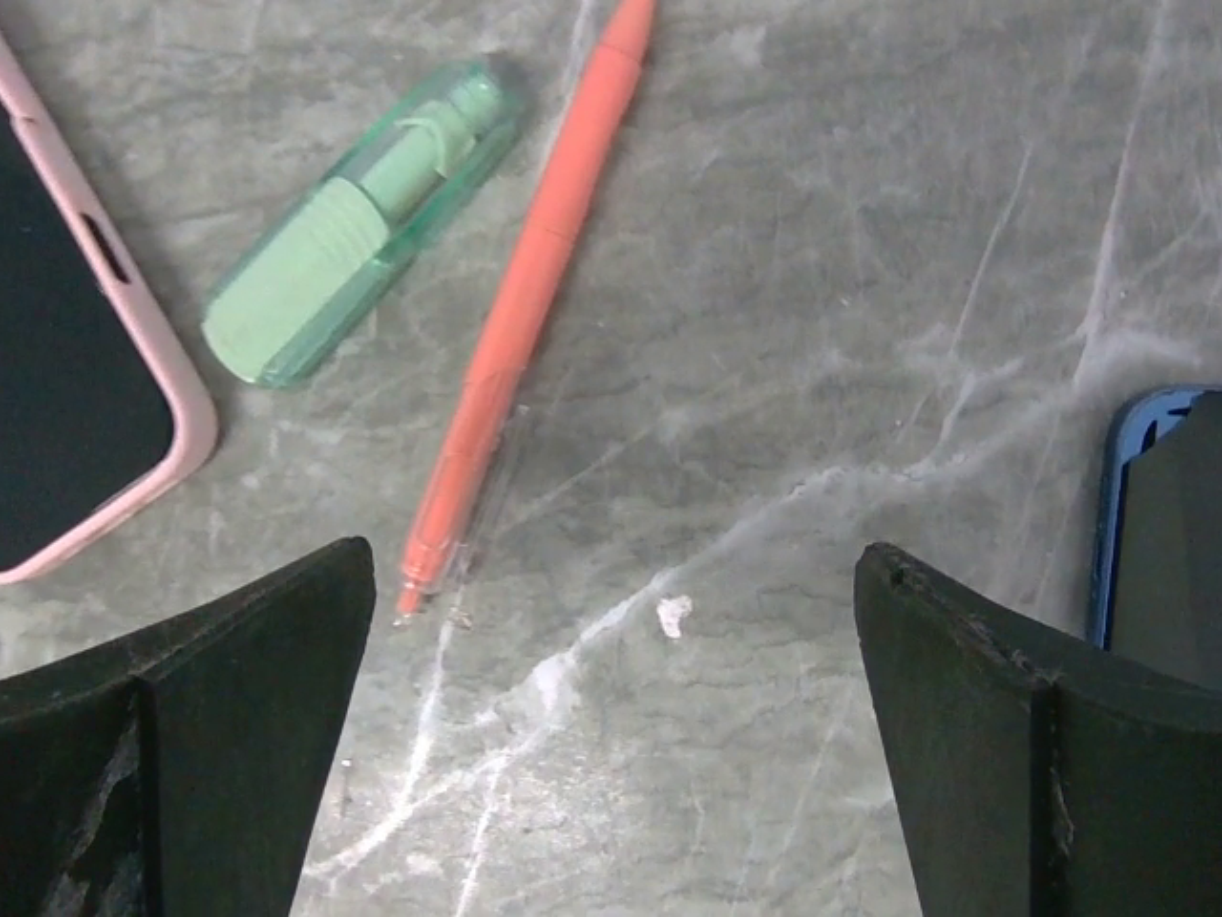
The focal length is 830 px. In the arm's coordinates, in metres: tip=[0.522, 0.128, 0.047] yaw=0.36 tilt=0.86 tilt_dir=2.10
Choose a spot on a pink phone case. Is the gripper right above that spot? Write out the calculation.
Pink phone case: pixel (132, 300)
Going straight down, the gripper lands at: (649, 535)
Offset right in the image ≈ -0.117 m
Offset up in the image ≈ 0.053 m
Image right, in the arm's axes = (cos(yaw), sin(yaw)) = (cos(0.36), sin(0.36)) = (0.936, 0.352)
Image up, in the arm's axes = (-sin(yaw), cos(yaw)) = (-0.352, 0.936)
Move = offset right · image right + offset up · image up = -0.117 · (0.936, 0.352) + 0.053 · (-0.352, 0.936) = (-0.128, 0.008) m
Goal = tip + move = (0.522, 0.128) + (-0.128, 0.008) = (0.394, 0.136) m
Length of the move = √((-0.128)² + 0.008²) = 0.128 m
Lined up (within 0.02 m)? 0.128 ≥ 0.02, so no
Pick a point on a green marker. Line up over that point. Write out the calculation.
Green marker: pixel (306, 285)
Going straight down, the gripper lands at: (649, 535)
Offset right in the image ≈ -0.073 m
Offset up in the image ≈ 0.054 m
Image right, in the arm's axes = (cos(yaw), sin(yaw)) = (cos(0.36), sin(0.36)) = (0.936, 0.352)
Image up, in the arm's axes = (-sin(yaw), cos(yaw)) = (-0.352, 0.936)
Move = offset right · image right + offset up · image up = -0.073 · (0.936, 0.352) + 0.054 · (-0.352, 0.936) = (-0.087, 0.025) m
Goal = tip + move = (0.522, 0.128) + (-0.087, 0.025) = (0.435, 0.153) m
Length of the move = √((-0.087)² + 0.025²) = 0.091 m
Lined up before the move (within 0.02 m)? 0.091 ≥ 0.02, so no
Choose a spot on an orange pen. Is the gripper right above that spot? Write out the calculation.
Orange pen: pixel (537, 266)
Going straight down, the gripper lands at: (649, 535)
Offset right in the image ≈ -0.021 m
Offset up in the image ≈ 0.057 m
Image right, in the arm's axes = (cos(yaw), sin(yaw)) = (cos(0.36), sin(0.36)) = (0.936, 0.352)
Image up, in the arm's axes = (-sin(yaw), cos(yaw)) = (-0.352, 0.936)
Move = offset right · image right + offset up · image up = -0.021 · (0.936, 0.352) + 0.057 · (-0.352, 0.936) = (-0.040, 0.046) m
Goal = tip + move = (0.522, 0.128) + (-0.040, 0.046) = (0.482, 0.174) m
Length of the move = √((-0.040)² + 0.046²) = 0.061 m
Lined up (within 0.02 m)? 0.061 ≥ 0.02, so no
